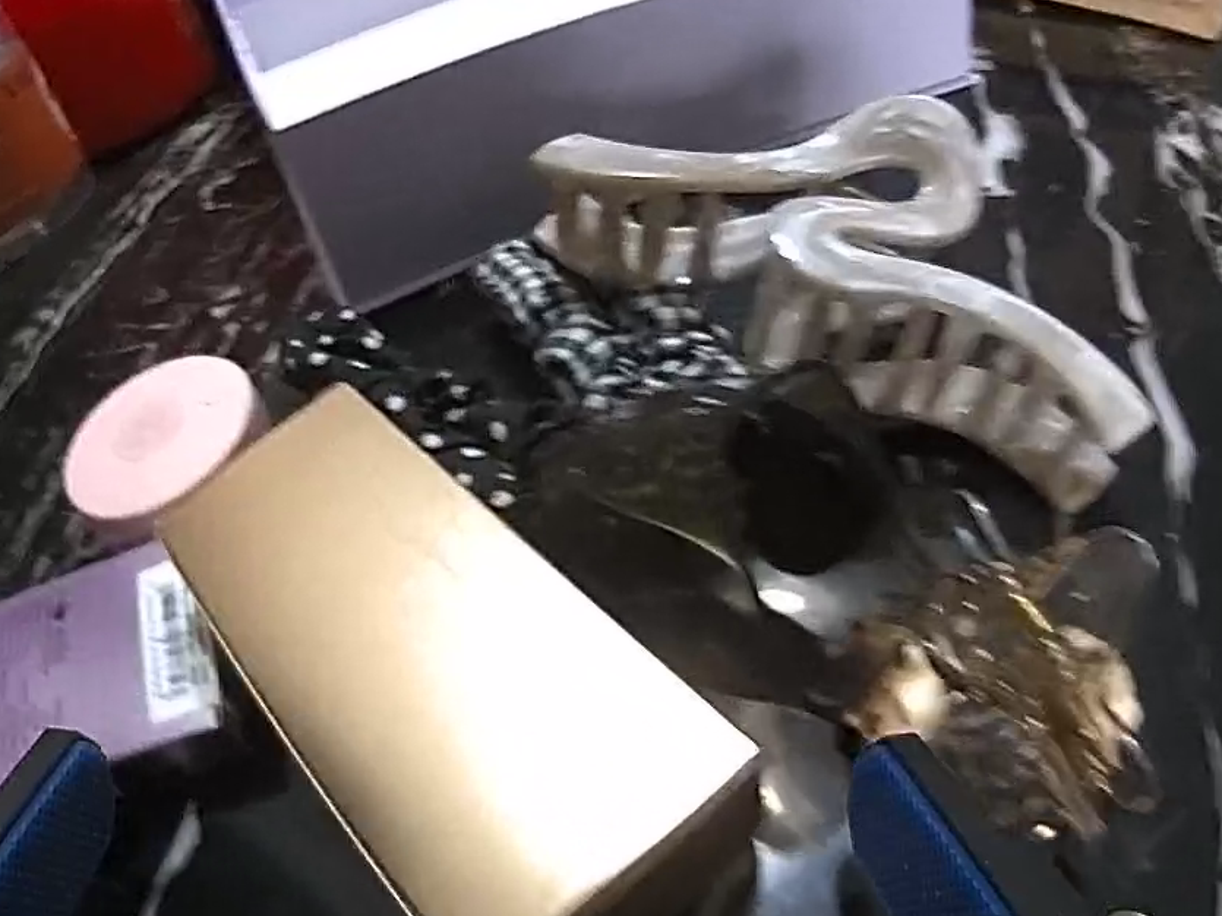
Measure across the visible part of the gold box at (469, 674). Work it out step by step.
Physical size ~ 4.3 cm
Opposite edges: (317, 788), (580, 592)
Size in pixels = sqrt((580 - 317)**2 + (788 - 592)**2) = 328 px
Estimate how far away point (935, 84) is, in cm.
24.7
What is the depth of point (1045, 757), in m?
0.103
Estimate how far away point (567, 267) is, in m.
0.194
